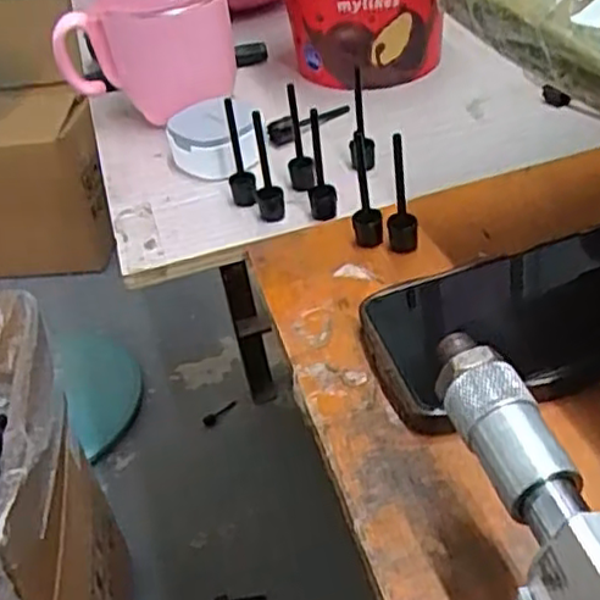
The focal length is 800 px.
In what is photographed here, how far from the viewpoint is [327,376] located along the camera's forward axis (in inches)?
13.51

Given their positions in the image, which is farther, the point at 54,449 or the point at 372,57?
the point at 54,449

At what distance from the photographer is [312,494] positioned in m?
1.14

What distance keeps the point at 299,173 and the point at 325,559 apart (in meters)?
0.73

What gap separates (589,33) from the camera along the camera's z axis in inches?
10.19

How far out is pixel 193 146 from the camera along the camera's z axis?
1.550 ft

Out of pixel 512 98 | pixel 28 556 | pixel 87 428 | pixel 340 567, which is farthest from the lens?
pixel 87 428

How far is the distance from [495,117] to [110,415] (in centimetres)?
111.3

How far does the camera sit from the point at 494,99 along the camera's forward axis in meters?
0.51

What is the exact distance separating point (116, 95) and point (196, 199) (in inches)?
5.64

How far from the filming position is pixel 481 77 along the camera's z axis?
529 millimetres

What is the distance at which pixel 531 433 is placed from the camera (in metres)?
0.22

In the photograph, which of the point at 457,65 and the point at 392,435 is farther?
the point at 457,65

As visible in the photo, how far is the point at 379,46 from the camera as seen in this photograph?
1.706ft

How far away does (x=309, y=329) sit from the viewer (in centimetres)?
36.6

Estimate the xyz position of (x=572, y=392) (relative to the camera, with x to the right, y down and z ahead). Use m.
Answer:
(0.109, 0.037, 0.316)

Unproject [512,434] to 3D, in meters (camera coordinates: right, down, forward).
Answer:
(0.057, 0.036, 0.215)

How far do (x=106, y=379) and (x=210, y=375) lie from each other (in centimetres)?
22.5

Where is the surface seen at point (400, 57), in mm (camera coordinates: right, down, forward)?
(68, -164, 530)

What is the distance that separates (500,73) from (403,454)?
1.055 feet

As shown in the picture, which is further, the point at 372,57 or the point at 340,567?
the point at 340,567

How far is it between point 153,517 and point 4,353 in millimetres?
420

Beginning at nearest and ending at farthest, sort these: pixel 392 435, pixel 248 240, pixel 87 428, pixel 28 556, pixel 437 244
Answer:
pixel 392 435 → pixel 437 244 → pixel 248 240 → pixel 28 556 → pixel 87 428
